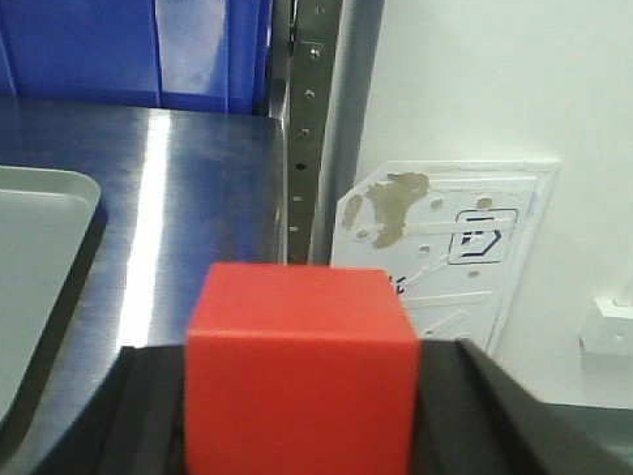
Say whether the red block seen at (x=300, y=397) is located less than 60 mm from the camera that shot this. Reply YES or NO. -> NO.
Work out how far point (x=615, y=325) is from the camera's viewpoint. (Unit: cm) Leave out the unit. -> 108.5
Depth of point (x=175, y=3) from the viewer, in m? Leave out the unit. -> 0.521
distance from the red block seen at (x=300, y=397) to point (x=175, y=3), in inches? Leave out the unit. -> 19.5
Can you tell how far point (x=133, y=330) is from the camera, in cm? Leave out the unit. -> 36.9
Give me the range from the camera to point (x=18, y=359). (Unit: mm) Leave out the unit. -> 339
